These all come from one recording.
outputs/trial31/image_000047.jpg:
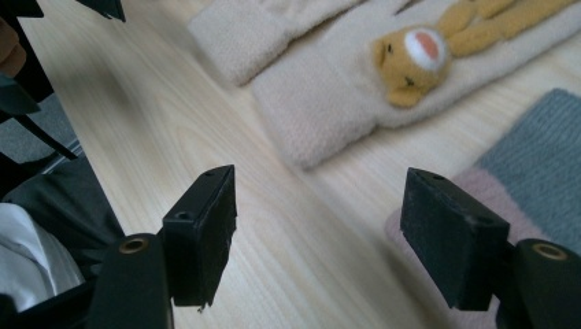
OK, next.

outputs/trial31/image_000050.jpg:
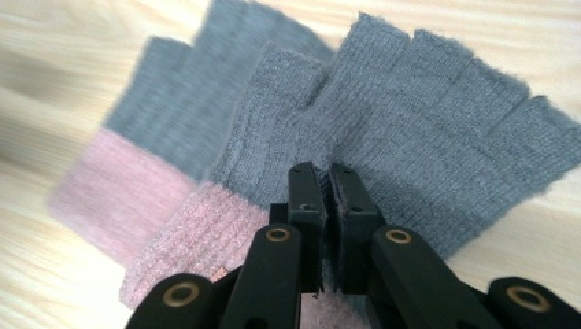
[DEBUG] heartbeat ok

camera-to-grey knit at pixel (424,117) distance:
0.105m
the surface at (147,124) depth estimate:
0.162m
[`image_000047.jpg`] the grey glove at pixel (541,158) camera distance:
0.133m
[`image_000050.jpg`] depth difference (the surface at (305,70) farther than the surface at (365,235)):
0.057m
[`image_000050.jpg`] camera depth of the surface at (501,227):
0.135m
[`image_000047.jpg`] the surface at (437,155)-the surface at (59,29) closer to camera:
the surface at (437,155)
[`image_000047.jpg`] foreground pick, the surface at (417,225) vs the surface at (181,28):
the surface at (417,225)
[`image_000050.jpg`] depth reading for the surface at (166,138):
0.158m
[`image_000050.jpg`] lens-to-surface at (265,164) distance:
0.116m
